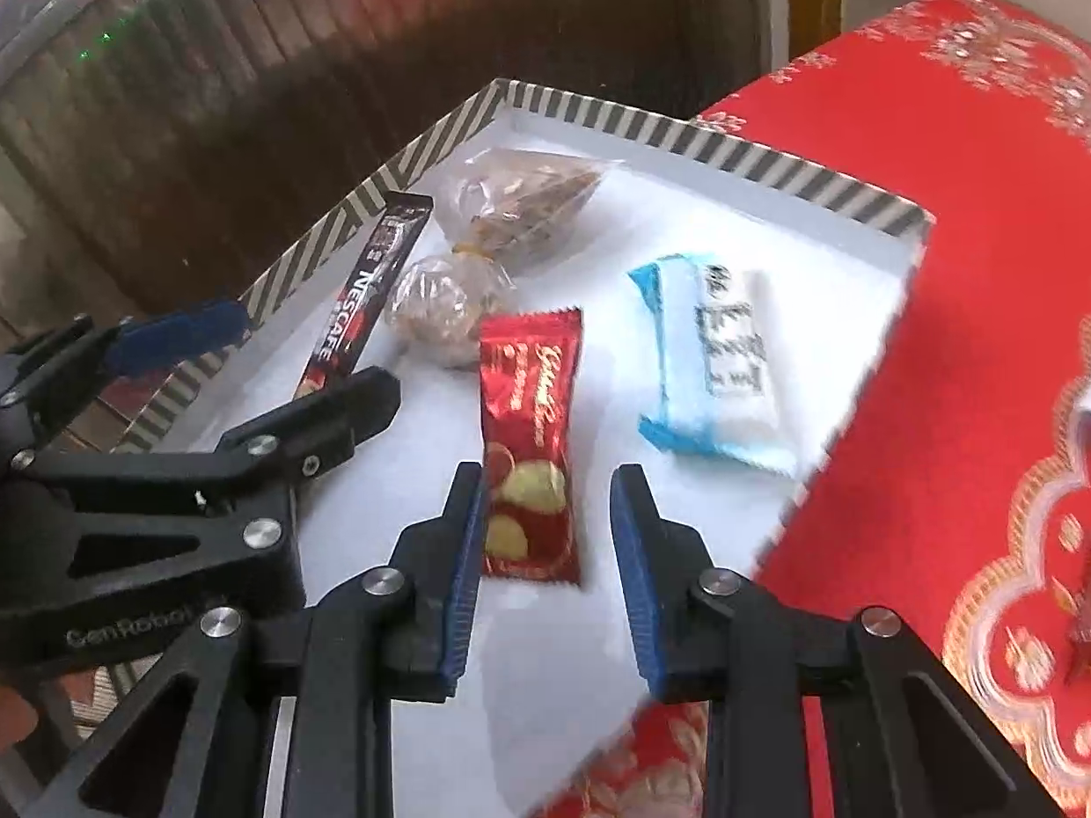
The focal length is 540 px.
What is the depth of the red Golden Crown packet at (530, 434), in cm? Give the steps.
Real span ≈ 8.2 cm
Endpoints: (530, 581), (531, 313)
Apparent span = √((531 - 530)² + (581 - 313)²) = 268 px
Distance from the camera = focal length × real span / apparent span = 540 × 8.2 / 268 = 16.5 cm
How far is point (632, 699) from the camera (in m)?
0.13
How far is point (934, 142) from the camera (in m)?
0.22
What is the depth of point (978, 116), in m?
0.22
